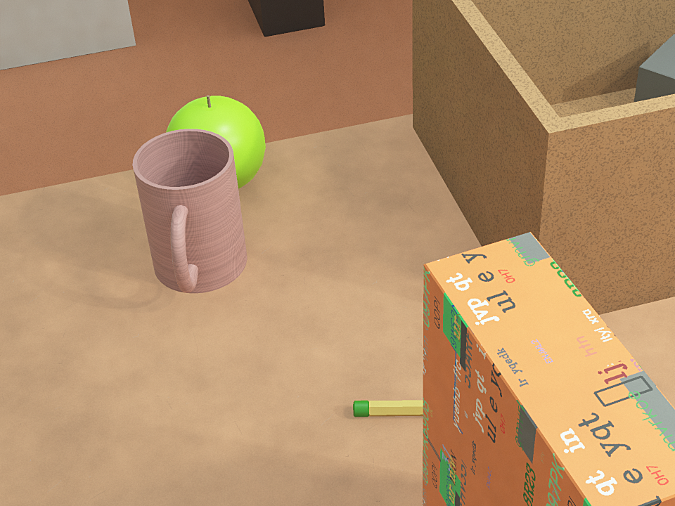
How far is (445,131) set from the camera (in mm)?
902

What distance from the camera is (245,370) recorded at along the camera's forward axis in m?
0.791

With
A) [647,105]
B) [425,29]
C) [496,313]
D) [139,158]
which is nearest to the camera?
[496,313]

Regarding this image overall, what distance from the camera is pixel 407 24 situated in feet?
9.246

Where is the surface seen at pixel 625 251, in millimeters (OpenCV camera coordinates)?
(195, -1, 779)

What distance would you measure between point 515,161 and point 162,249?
260mm

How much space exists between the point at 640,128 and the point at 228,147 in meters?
0.286

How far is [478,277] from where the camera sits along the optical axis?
54.2cm

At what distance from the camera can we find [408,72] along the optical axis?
8.723ft

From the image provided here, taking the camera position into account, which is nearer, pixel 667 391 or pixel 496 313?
pixel 496 313

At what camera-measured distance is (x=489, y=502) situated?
0.559 meters

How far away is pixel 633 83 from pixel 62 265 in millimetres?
515

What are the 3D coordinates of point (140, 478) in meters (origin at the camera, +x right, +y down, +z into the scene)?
(-0.124, 0.142, 0.725)

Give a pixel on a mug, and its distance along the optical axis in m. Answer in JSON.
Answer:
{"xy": [191, 209], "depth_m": 0.798}

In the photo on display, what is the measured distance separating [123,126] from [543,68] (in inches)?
67.21

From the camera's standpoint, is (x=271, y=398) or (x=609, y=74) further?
(x=609, y=74)

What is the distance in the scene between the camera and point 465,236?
2.902ft

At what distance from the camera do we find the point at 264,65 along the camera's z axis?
2710 mm
